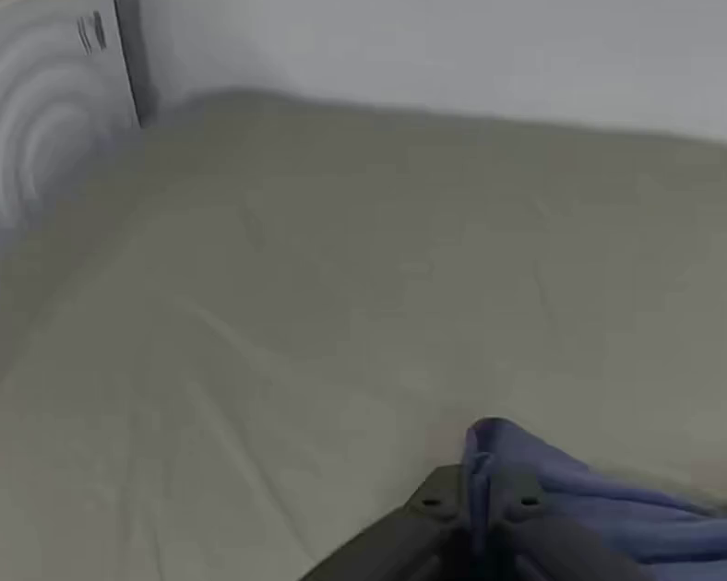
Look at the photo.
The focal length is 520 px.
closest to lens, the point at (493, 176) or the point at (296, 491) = point at (296, 491)
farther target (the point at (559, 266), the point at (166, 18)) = point at (166, 18)
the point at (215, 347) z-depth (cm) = 53.0
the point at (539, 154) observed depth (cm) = 81.8
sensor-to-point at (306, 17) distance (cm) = 103.0
